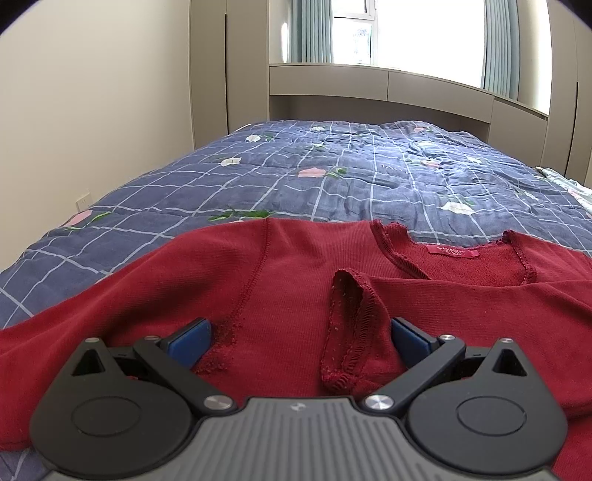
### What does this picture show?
A two-jawed gripper with blue fingertip pads is at a red long-sleeved top lying on a bed with a blue floral cover, with a bright window behind.

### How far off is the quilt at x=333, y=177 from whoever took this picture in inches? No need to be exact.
Approx. 15 in.

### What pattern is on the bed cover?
White grid lines with flowers

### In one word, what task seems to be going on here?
Folding

